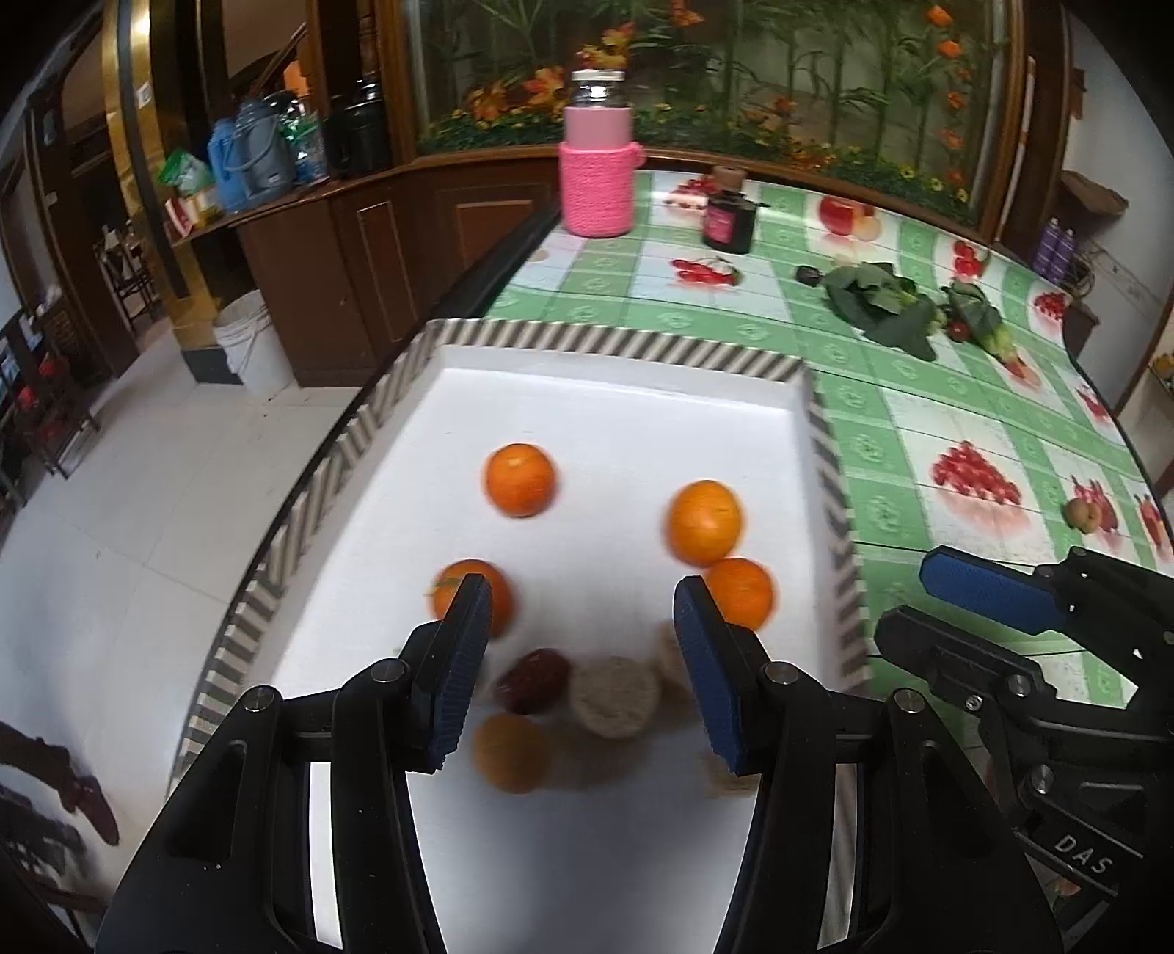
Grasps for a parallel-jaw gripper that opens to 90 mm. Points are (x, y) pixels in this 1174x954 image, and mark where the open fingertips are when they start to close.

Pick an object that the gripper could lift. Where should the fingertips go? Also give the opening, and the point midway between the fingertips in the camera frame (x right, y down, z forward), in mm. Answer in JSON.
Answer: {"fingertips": [[504, 820], [544, 626]], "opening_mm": 75, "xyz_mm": [-20, 84, 141]}

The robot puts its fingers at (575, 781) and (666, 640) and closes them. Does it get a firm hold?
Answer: Yes

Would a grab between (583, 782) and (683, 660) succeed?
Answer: Yes

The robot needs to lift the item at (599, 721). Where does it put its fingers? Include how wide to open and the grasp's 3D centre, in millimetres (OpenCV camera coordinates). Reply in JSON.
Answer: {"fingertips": [[578, 758], [649, 652]], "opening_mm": 47, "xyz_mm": [12, 79, 145]}

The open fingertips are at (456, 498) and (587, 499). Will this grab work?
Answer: Yes

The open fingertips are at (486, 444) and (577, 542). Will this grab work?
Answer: Yes

